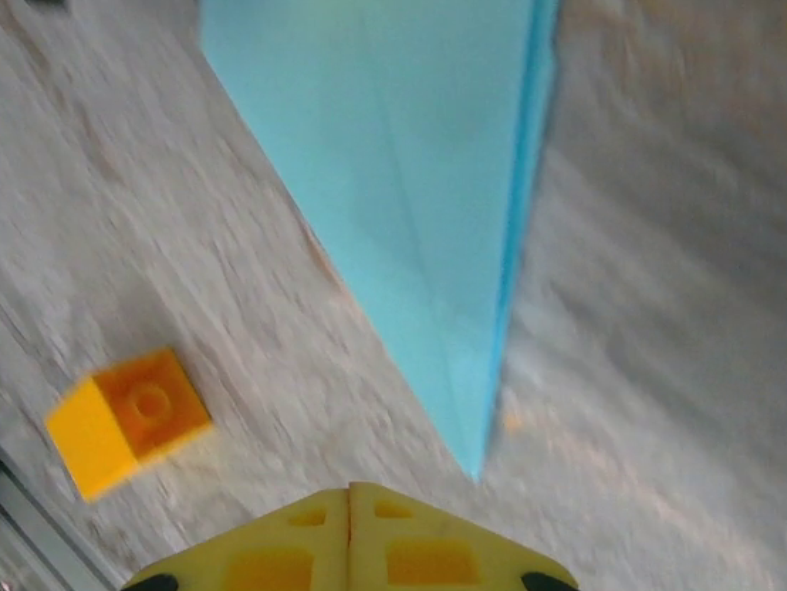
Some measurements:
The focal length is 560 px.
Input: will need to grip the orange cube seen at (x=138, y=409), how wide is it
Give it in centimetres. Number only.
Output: 3.1
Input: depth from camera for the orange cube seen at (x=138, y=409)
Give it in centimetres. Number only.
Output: 17.3
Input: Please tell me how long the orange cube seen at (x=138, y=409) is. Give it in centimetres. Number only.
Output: 4.7
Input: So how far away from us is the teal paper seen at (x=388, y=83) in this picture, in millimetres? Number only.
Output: 131
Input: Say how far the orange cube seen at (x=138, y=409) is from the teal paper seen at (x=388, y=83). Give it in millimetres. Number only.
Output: 121
